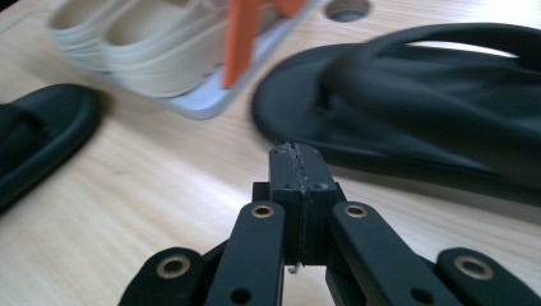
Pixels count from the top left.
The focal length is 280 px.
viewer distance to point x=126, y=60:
8 in.
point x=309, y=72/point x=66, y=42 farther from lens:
Point x=66, y=42.
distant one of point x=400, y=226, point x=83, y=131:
Point x=83, y=131.
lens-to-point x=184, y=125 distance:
10 in.
